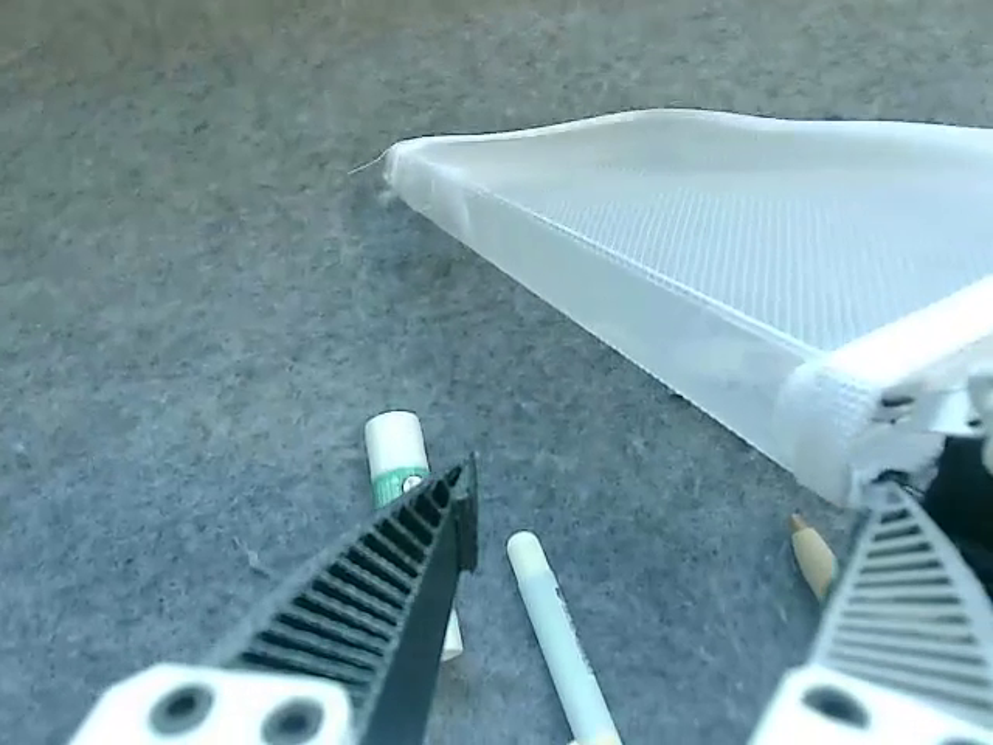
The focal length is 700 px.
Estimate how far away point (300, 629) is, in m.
0.086
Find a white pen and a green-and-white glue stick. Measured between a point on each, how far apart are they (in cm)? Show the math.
White pen: at (574, 679), depth ≈ 21.2 cm
Green-and-white glue stick: at (394, 438), depth ≈ 25.0 cm
Gap in the image plane ≈ 9.1 cm
Depth gap = 25.0 - 21.2 = 3.8 cm
Total distance = sqrt(gap in the image plane^2 + depth gap^2) = sqrt(9.1^2 + 3.8^2) = 9.9 cm
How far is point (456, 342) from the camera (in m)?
0.281
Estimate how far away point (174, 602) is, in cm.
24.0
